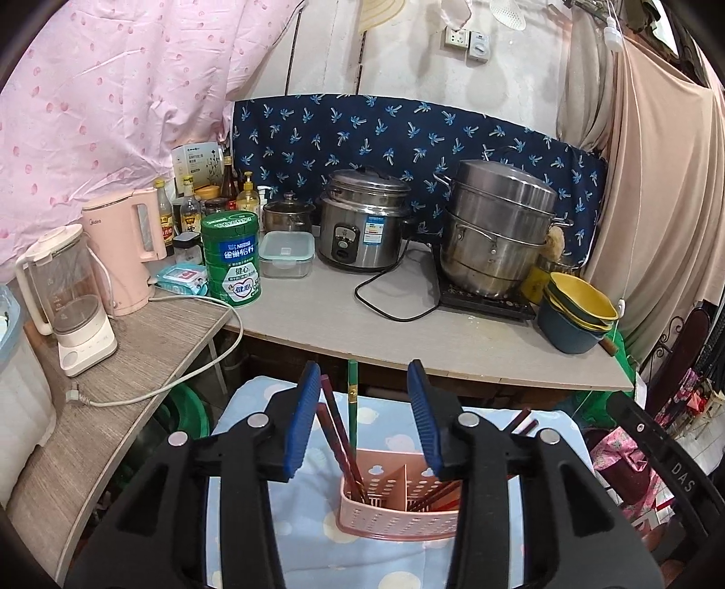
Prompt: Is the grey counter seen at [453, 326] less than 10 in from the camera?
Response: no

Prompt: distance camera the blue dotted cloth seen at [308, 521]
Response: The z-distance from the camera to the blue dotted cloth seen at [308, 521] is 26.7 cm.

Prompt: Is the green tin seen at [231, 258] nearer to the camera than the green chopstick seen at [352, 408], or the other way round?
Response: Out of the green chopstick seen at [352, 408] and the green tin seen at [231, 258], closest to the camera is the green chopstick.

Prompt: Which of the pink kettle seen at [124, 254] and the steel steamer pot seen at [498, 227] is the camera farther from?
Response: Of the two, the pink kettle seen at [124, 254] and the steel steamer pot seen at [498, 227], the farther is the steel steamer pot.

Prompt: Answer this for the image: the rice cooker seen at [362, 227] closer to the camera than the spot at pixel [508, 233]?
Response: no

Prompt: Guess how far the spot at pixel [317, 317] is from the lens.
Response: The range from the camera to the spot at pixel [317, 317] is 59.2 cm.

